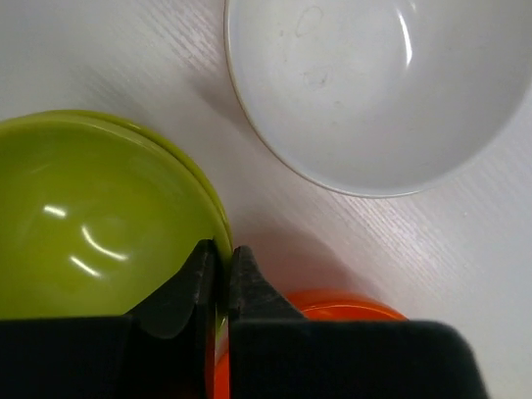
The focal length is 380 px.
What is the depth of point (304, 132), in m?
0.172
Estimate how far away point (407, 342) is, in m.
0.033
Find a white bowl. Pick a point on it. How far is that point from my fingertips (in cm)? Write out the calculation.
Where the fingertips would meet: at (228, 251), depth ≈ 14.9 cm
White bowl: at (376, 76), depth ≈ 17.7 cm
Forward = object depth - fingertip depth = 17.7 - 14.9 = 2.8 cm
Right of the fingertips ≈ 6.8 cm
Down from the fingertips ≈ -7.8 cm
Distance = √(forward² + right² + down²) = √(2.8² + 6.8² + (-7.8)²) = 10.7 cm
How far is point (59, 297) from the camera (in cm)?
16.5
